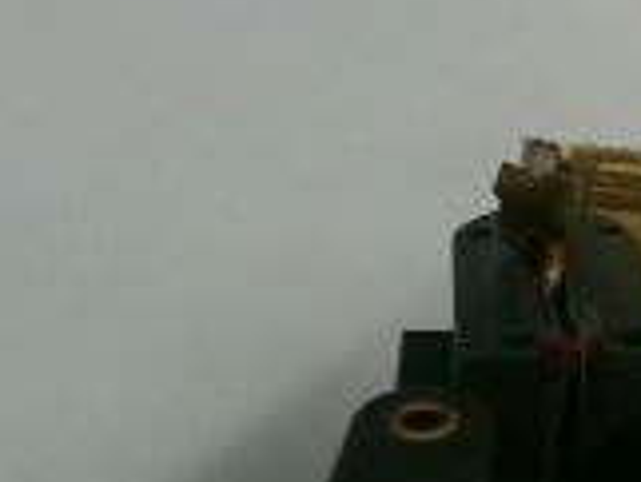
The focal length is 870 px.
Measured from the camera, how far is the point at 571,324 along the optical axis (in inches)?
3.28

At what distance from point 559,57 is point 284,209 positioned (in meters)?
0.102

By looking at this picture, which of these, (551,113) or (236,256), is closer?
(236,256)

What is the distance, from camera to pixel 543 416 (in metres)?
0.077

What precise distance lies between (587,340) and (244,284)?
144 millimetres

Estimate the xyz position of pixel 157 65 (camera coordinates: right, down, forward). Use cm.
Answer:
(-4.6, -5.1, 26.3)

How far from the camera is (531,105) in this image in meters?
0.250

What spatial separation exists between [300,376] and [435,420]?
0.130 metres

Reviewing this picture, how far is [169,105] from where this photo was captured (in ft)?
0.832

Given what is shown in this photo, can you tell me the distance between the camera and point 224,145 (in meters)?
0.244

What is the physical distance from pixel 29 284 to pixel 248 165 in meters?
0.062

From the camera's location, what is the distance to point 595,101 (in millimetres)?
250

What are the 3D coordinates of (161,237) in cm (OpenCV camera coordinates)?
(-3.9, -0.1, 22.6)

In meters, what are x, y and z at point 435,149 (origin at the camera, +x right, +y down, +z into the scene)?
(0.033, -0.026, 0.241)

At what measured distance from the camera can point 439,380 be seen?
0.087 meters

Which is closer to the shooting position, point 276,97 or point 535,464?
point 535,464

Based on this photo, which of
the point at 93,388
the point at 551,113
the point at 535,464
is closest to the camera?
the point at 535,464

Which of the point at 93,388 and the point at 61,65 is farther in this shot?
the point at 61,65

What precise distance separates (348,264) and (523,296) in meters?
0.132

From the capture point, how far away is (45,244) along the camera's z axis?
0.739ft

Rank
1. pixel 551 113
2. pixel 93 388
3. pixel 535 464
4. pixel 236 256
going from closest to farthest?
pixel 535 464 < pixel 93 388 < pixel 236 256 < pixel 551 113

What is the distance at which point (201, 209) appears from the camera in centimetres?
23.1

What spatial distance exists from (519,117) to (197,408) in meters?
0.123
